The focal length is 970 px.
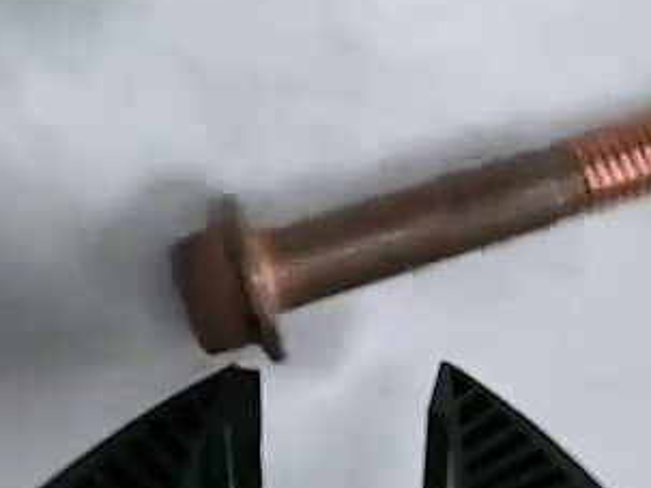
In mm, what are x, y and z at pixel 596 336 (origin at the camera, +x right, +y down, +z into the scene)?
(39, 13, 141)

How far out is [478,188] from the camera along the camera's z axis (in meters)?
0.116

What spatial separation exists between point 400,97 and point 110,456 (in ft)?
0.174

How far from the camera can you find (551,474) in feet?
0.344

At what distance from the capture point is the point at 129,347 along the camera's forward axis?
0.131 meters

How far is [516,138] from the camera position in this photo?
121 mm

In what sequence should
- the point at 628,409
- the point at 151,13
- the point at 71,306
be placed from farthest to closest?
the point at 628,409 > the point at 71,306 > the point at 151,13

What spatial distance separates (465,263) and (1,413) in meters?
0.067

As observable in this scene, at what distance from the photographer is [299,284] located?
0.378ft

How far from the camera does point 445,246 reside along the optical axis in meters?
0.117

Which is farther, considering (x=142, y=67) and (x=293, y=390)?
(x=293, y=390)

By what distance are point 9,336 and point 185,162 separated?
35 millimetres

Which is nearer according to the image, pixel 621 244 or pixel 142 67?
pixel 142 67

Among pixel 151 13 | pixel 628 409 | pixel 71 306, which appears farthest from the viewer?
pixel 628 409

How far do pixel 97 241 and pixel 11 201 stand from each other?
0.038ft

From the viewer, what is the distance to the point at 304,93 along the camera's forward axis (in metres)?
0.113

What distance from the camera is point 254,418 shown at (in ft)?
0.402

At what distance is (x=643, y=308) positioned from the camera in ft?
0.457

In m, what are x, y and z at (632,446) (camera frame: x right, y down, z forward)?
(0.049, 0.032, 0.155)

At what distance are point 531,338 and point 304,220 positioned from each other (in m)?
0.041

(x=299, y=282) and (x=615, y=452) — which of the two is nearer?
(x=299, y=282)

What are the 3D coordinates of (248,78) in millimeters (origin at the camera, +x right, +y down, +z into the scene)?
(-9, -19, 111)

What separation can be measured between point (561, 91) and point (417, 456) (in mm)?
63
